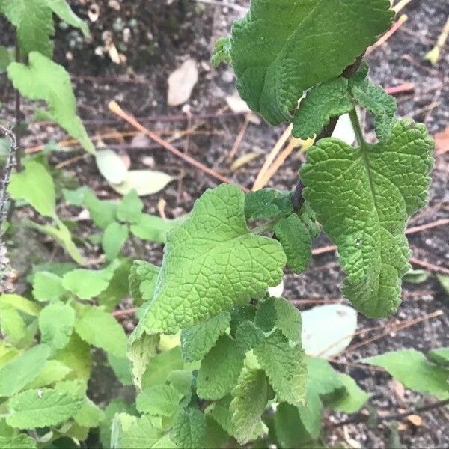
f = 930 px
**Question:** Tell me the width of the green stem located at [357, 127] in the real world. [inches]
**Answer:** Roughly 0.1 inches.

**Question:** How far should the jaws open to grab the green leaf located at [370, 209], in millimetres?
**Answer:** About 41 millimetres, judging by the image.

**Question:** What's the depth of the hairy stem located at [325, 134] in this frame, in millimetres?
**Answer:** About 367 millimetres from the camera.

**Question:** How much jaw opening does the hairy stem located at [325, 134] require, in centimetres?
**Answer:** I'd estimate 0.4 centimetres.

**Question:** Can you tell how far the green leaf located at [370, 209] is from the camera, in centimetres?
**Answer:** The depth is 35.1 centimetres.

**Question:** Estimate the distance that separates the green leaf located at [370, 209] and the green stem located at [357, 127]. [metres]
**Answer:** Roughly 0.031 metres.

